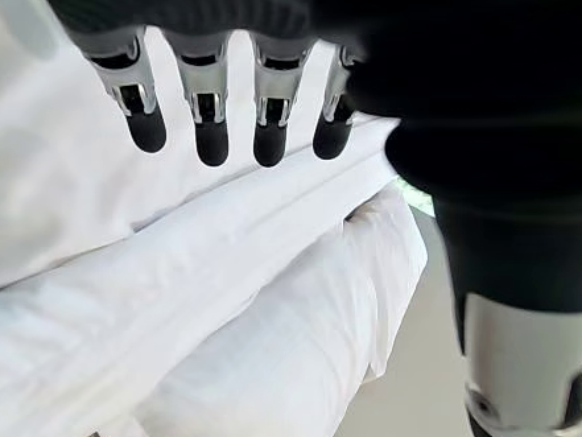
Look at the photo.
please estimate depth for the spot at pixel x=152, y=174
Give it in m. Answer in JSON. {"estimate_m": 0.312}
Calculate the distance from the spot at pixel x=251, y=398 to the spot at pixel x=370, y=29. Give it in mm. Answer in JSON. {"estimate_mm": 482}
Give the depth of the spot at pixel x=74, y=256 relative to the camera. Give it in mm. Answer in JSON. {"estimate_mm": 274}
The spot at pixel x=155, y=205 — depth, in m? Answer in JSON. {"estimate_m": 0.325}
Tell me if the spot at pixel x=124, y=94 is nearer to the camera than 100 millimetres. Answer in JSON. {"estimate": false}
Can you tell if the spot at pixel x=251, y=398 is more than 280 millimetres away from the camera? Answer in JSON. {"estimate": true}
